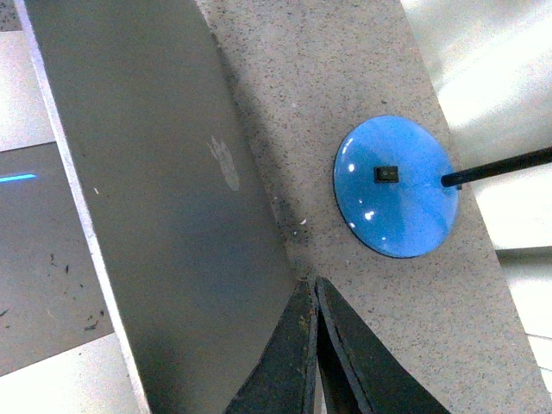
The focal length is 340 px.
[INFO] camera depth of the spot at x=83, y=385: 22 centimetres
[INFO] the spot at x=156, y=304 camera range: 9 centimetres
[INFO] the spot at x=314, y=262 ↔ the spot at x=471, y=36 distance: 32 centimetres
[INFO] nearest pick (the spot at x=375, y=388, the spot at x=382, y=304): the spot at x=375, y=388
[INFO] closest to lens, the spot at x=314, y=262 or the spot at x=471, y=36: the spot at x=314, y=262
[INFO] point-to-point distance the spot at x=375, y=388–the spot at x=538, y=357: 42 centimetres
[INFO] the spot at x=538, y=357 z-depth: 37 centimetres
